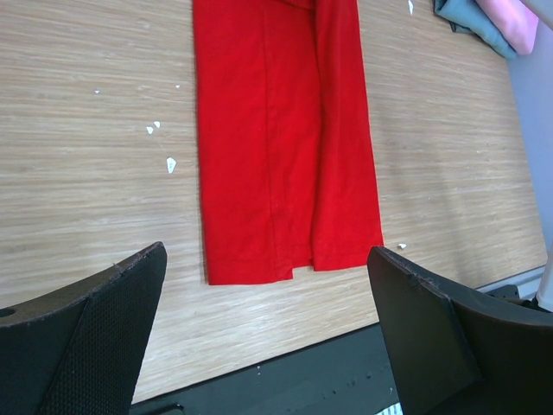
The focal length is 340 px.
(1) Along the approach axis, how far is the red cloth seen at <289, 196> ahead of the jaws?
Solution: Approx. 195 millimeters
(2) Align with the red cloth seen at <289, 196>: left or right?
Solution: Right
